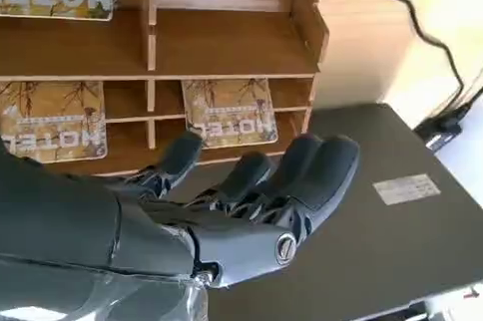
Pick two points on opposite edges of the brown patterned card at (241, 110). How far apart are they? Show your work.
Real size: about 5.3 cm
Endpoints: (186, 115), (273, 108)
Size in the image = sqrt((273 - 186)^2 + (115 - 108)^2) = 87 px
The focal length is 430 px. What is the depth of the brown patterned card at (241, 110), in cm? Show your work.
Distance from the camera = focal length * real size / size in the image = 430 * 5.3 / 87 = 26.2 cm
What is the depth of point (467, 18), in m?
0.453
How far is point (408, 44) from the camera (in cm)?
46.5
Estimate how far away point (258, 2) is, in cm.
28.0
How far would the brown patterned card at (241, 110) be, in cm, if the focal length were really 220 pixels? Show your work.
Distance from the camera = focal length * real size / size in the image = 220 * 5.3 / 87 = 13.4 cm
